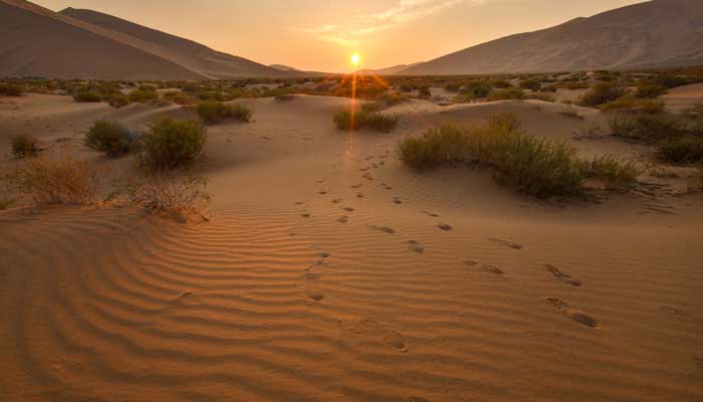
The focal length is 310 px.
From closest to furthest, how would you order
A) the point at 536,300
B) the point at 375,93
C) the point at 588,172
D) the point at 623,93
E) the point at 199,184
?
the point at 536,300 → the point at 588,172 → the point at 199,184 → the point at 623,93 → the point at 375,93

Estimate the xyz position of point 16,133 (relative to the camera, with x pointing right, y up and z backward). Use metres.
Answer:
(-10.88, 2.20, -10.16)

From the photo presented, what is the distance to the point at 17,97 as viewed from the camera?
16.0 meters

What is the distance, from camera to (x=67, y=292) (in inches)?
88.6

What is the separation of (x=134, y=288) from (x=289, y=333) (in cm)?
133

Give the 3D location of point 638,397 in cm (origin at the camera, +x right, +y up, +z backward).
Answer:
(153, -105, -167)

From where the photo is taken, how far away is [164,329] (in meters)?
2.05

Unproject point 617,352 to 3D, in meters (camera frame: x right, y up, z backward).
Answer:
(1.65, -0.94, -1.94)

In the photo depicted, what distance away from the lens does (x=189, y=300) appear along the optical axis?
2.35 metres

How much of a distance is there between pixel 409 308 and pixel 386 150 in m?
6.54

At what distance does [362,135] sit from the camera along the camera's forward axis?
10516 millimetres

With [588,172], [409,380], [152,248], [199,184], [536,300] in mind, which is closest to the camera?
[409,380]

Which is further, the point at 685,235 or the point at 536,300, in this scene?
the point at 685,235

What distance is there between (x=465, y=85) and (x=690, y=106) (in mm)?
13776

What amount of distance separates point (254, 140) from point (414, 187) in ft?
19.6

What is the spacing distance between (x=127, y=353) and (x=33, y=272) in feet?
4.11

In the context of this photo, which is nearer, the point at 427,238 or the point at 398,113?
the point at 427,238

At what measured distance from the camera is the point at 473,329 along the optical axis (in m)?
2.11

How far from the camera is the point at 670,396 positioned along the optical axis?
1674mm

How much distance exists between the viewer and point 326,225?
159 inches

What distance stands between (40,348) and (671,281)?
465 centimetres

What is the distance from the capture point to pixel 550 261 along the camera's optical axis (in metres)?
3.05
